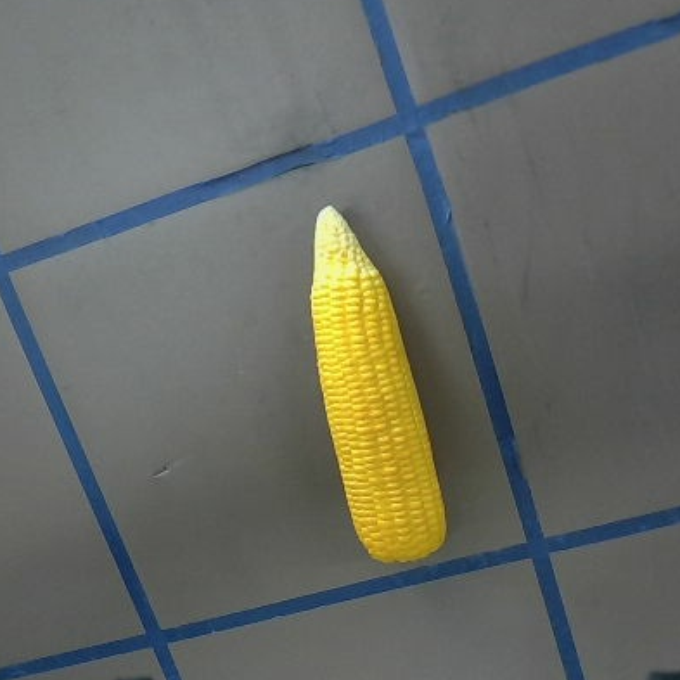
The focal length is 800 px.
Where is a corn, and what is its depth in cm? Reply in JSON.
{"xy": [374, 416], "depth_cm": 39.3}
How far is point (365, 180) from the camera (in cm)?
40.8
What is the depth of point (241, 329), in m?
0.437
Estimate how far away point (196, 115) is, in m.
0.408
